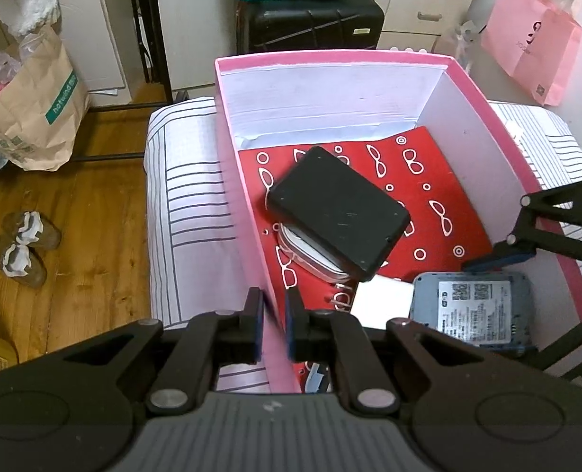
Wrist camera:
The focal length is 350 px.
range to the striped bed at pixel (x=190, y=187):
28.5 cm.
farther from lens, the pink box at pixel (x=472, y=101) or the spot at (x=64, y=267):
The spot at (x=64, y=267).
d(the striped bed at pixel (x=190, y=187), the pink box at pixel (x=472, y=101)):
24.9 cm.
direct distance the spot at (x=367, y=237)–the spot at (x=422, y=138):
14.8 cm.
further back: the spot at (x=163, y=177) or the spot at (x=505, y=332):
The spot at (x=163, y=177).
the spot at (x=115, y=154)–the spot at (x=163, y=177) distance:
93.7 cm.
